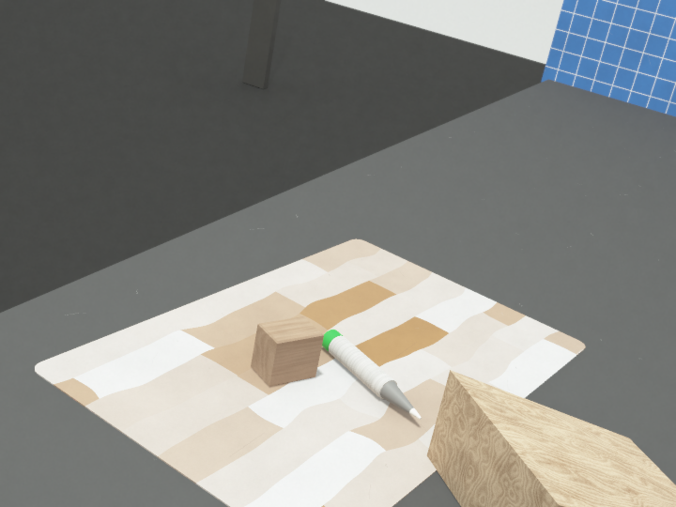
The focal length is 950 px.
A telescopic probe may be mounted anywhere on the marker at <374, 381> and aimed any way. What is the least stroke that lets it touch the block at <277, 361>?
Approx. 2.4 cm.
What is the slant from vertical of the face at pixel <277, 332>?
Approx. 89°.
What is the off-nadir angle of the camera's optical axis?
Approx. 66°.
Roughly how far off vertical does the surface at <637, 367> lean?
Approx. 90°.
